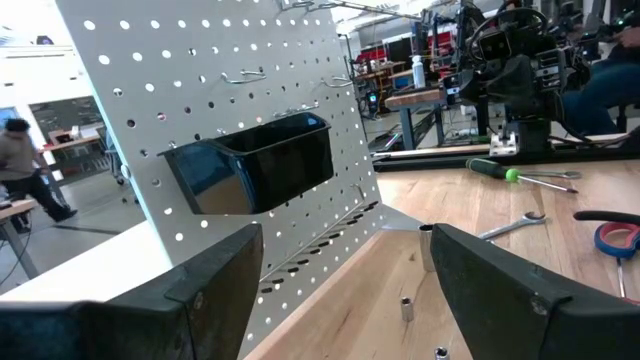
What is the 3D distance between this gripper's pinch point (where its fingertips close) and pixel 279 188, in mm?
113

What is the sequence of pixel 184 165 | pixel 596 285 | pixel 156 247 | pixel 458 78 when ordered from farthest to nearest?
1. pixel 156 247
2. pixel 458 78
3. pixel 596 285
4. pixel 184 165

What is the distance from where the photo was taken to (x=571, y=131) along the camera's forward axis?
0.65m

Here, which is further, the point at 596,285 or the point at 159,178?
the point at 596,285

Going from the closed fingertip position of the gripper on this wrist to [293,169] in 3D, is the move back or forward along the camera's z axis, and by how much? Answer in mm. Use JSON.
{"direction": "forward", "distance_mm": 113}

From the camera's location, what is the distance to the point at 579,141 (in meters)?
0.65

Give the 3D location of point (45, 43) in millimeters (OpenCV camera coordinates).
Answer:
(-3550, -1785, 4112)

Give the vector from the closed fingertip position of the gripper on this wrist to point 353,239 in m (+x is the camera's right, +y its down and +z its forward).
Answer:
(0.034, 0.061, 0.346)

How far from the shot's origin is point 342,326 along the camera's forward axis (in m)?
0.34

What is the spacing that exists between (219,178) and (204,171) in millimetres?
18

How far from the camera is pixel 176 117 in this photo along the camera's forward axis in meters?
0.29

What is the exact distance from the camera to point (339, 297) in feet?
1.28

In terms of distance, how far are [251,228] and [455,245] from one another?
6.0 centimetres

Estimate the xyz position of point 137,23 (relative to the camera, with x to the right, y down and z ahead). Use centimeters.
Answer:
(-15.5, -13.4, 26.9)

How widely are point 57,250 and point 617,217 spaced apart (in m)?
3.96

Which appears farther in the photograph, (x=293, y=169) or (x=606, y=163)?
(x=606, y=163)

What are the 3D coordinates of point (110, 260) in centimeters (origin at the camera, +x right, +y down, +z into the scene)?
(-48.3, 17.8, 73.3)

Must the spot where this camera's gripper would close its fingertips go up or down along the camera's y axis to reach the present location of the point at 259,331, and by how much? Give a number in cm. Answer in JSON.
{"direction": "down", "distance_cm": 13.4}

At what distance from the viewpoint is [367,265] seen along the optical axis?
0.44m

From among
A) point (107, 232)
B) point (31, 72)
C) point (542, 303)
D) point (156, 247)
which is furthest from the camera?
point (31, 72)

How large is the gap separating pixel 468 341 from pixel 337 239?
347 mm

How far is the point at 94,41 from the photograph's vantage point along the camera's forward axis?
245mm

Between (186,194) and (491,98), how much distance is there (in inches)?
19.14

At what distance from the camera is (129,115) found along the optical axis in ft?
0.85

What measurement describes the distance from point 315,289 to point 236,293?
0.33 metres

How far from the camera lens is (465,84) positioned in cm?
50.6
